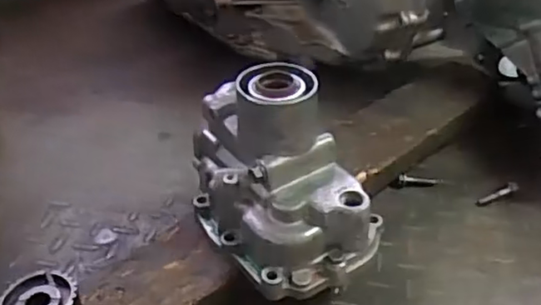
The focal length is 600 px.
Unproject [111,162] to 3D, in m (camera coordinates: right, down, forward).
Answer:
(-0.194, 0.013, 0.740)

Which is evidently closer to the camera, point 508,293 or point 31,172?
point 508,293

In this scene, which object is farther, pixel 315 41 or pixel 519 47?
pixel 315 41

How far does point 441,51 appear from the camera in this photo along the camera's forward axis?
918 millimetres

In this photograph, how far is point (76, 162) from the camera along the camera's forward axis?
28.93 inches

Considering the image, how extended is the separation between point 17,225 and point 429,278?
16.55 inches

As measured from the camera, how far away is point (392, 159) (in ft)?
2.007

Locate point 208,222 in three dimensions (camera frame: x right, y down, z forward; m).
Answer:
(-0.055, 0.062, 0.534)

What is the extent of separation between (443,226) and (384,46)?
0.260 metres

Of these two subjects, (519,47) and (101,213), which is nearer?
(101,213)

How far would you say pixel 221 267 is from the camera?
506 mm

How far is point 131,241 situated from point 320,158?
8.80 inches

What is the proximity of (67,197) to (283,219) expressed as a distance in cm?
31.4

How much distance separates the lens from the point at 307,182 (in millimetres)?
488

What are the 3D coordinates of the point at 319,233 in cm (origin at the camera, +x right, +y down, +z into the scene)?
(3.8, 6.3, 46.9)

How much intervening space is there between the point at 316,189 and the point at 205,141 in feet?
0.374

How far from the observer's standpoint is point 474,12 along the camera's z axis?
0.751 m

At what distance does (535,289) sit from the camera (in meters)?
0.540

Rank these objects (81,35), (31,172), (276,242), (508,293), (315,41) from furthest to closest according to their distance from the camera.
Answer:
(81,35) > (315,41) > (31,172) > (508,293) > (276,242)

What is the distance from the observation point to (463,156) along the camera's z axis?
27.23 inches

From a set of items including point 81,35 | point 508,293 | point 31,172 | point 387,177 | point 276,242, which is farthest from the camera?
point 81,35

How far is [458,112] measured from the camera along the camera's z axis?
0.702 metres

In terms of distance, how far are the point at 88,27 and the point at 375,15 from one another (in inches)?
23.69
